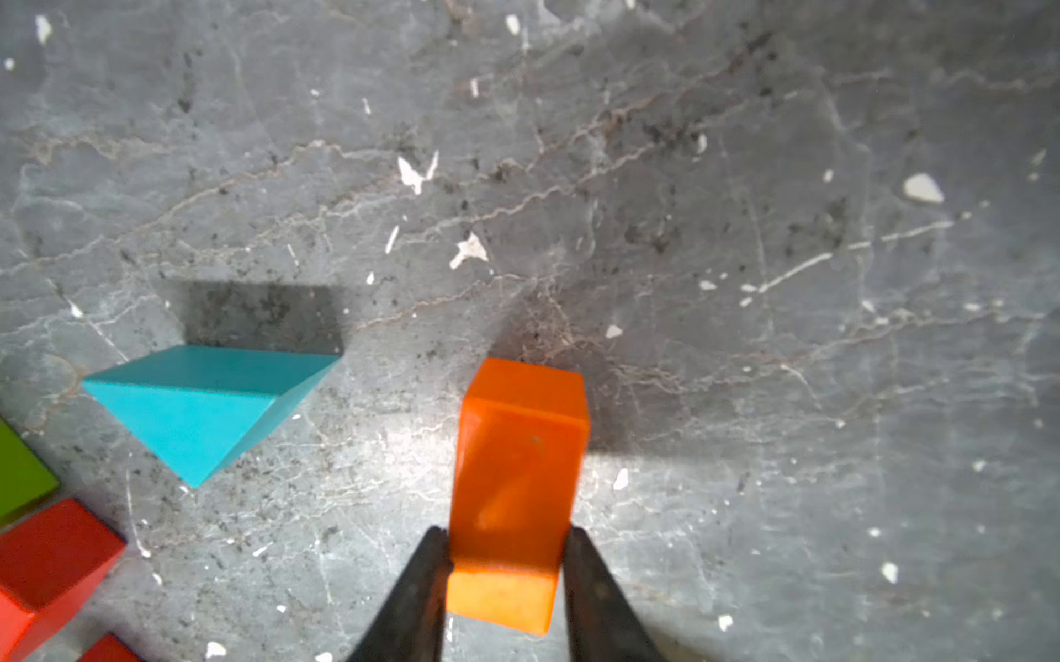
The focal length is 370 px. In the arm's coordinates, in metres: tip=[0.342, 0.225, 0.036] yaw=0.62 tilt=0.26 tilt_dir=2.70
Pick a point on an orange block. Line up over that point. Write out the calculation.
Orange block: pixel (524, 415)
Spot straight below the gripper: (515, 543)
Error right in the image ≈ 0.003 m
Error up in the image ≈ 0.035 m
Image right, in the arm's axes = (cos(yaw), sin(yaw)) = (cos(0.62), sin(0.62)) = (0.814, 0.581)
Image up, in the arm's axes = (-sin(yaw), cos(yaw)) = (-0.581, 0.814)
Move = error right · image right + error up · image up = 0.003 · (0.814, 0.581) + 0.035 · (-0.581, 0.814) = (-0.018, 0.030) m
New position = tip + move = (0.342, 0.225) + (-0.018, 0.030) = (0.324, 0.255) m
Distance to move = √((-0.018)² + 0.030²) = 0.035 m
Lined up already (within 0.02 m)? 0.035 ≥ 0.02, so no
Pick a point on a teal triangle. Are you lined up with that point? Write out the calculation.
Teal triangle: pixel (200, 401)
Spot straight below the gripper: (515, 543)
Error right in the image ≈ -0.078 m
Error up in the image ≈ 0.034 m
Image right, in the arm's axes = (cos(yaw), sin(yaw)) = (cos(0.62), sin(0.62)) = (0.814, 0.581)
Image up, in the arm's axes = (-sin(yaw), cos(yaw)) = (-0.581, 0.814)
Move = error right · image right + error up · image up = -0.078 · (0.814, 0.581) + 0.034 · (-0.581, 0.814) = (-0.083, -0.018) m
New position = tip + move = (0.342, 0.225) + (-0.083, -0.018) = (0.259, 0.207) m
Distance to move = √((-0.083)² + (-0.018)²) = 0.085 m
Lined up (within 0.02 m)? 0.085 ≥ 0.02, so no
